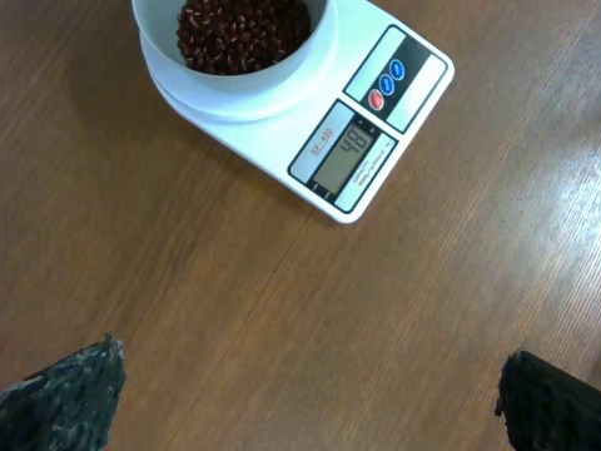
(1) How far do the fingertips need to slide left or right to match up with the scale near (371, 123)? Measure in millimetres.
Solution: right: 39 mm
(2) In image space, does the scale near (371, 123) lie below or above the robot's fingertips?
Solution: above
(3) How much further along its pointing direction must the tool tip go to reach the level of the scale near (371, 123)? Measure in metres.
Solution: approximately 0.232 m
